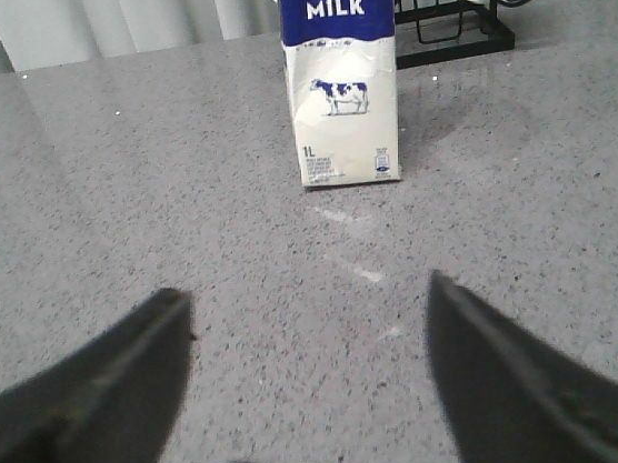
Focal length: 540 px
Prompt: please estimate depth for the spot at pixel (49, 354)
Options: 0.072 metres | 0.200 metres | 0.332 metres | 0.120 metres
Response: 0.332 metres

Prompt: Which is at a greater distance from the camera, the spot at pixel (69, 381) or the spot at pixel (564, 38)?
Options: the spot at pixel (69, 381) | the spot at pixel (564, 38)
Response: the spot at pixel (564, 38)

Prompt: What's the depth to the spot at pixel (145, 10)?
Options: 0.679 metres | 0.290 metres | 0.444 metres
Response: 0.679 metres

